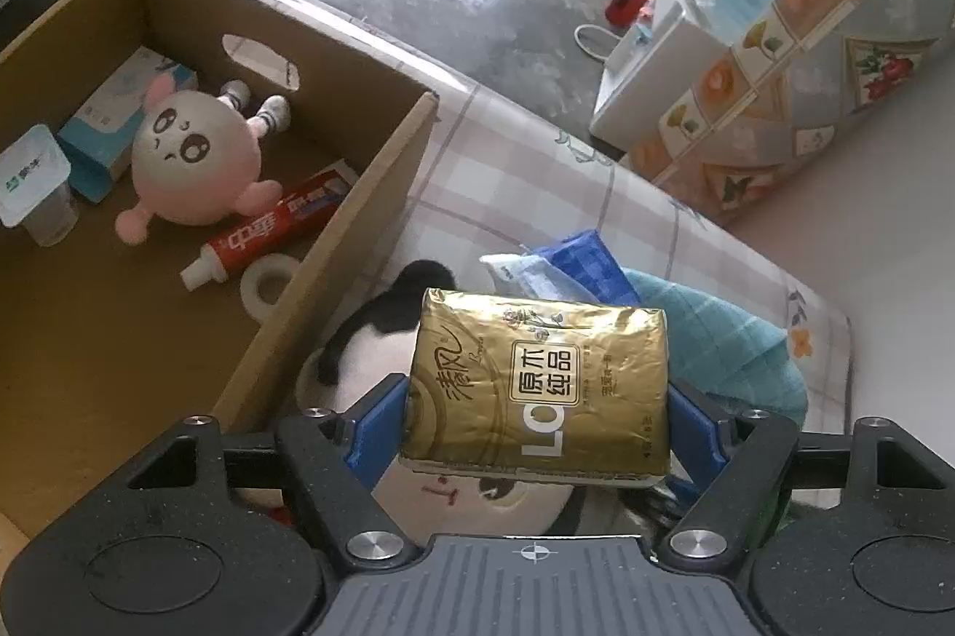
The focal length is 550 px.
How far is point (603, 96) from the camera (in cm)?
110.5
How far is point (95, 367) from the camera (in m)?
0.251
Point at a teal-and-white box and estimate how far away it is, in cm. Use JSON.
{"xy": [97, 135], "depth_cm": 28.9}
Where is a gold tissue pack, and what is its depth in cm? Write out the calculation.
Pixel: (537, 391)
Edges: (411, 378), (665, 401)
Size in the image = √((665 − 411)² + (401 − 378)²) = 255 px
Physical size ≈ 5.7 cm
Distance = focal length × physical size / size in the image = 550 × 5.7 / 255 = 12.3 cm
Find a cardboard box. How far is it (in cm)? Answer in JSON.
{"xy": [84, 346], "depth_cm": 25.2}
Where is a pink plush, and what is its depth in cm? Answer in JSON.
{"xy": [193, 152], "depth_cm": 27.3}
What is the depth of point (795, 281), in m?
0.522
